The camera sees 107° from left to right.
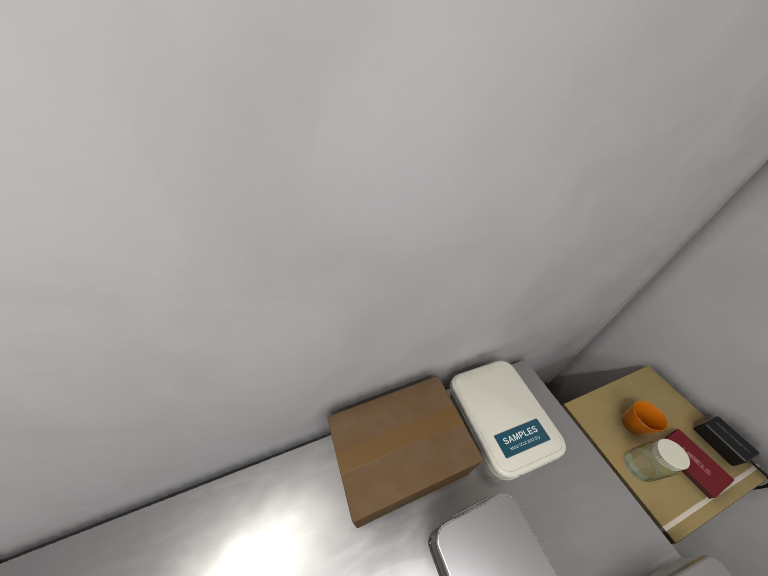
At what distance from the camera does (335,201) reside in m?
0.315

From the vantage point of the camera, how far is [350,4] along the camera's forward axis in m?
0.210

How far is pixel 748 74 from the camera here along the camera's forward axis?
1.351 ft

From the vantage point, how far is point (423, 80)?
0.263 meters

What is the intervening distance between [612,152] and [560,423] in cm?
70.3

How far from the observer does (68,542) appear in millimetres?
615

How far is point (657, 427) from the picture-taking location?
0.760 meters

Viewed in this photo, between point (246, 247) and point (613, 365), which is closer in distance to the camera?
point (246, 247)

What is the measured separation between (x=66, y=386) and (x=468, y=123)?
1.880ft

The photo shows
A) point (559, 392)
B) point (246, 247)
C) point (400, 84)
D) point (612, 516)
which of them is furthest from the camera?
point (559, 392)

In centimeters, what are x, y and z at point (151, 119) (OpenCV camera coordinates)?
(-17.4, -12.6, 21.4)

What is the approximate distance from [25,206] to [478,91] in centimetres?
40.2

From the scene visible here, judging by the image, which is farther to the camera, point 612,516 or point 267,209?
point 612,516

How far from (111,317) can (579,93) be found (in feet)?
1.919

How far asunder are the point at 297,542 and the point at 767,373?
1.169m

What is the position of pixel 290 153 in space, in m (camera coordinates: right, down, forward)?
(-0.086, -0.124, 0.265)

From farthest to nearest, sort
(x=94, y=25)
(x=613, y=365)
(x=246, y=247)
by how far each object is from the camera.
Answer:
(x=613, y=365)
(x=246, y=247)
(x=94, y=25)

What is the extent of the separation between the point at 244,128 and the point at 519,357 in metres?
0.974

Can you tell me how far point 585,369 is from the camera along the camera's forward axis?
46.58 inches

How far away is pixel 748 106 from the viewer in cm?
46.3

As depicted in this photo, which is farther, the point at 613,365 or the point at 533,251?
the point at 613,365

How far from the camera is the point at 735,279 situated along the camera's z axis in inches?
27.79

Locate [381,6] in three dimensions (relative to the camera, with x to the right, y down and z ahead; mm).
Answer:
(-2, -213, 217)
